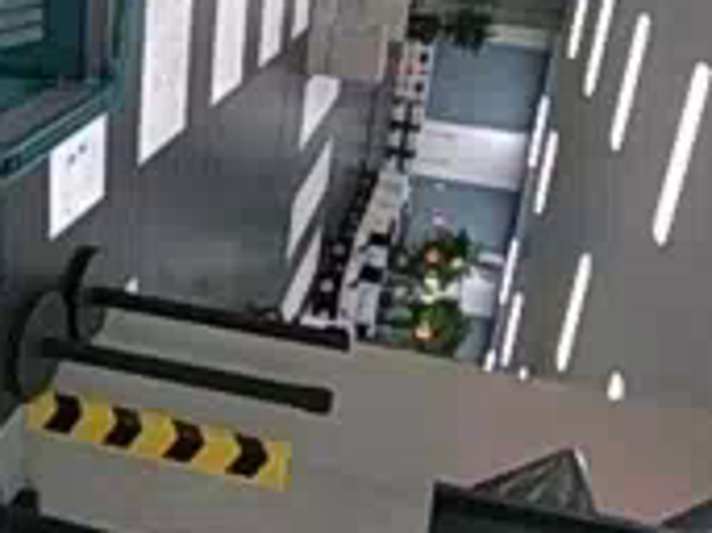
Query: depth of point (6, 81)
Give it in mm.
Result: 429mm
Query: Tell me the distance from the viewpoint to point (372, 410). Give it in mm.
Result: 2892mm
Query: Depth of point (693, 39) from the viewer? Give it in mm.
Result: 6651mm
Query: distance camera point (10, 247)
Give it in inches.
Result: 92.2in
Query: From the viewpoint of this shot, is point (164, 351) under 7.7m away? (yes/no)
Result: yes
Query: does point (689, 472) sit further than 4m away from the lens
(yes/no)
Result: no
